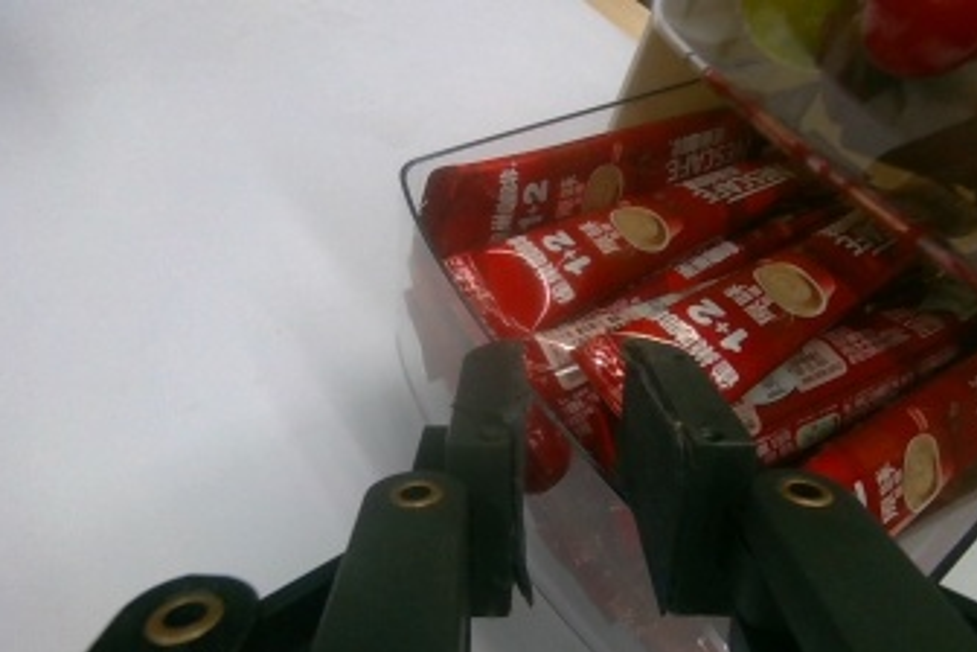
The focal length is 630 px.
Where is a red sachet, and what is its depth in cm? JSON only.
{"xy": [902, 455], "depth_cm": 10.2}
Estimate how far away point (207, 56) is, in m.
0.274
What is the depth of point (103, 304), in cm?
19.0
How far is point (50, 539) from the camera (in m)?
0.149
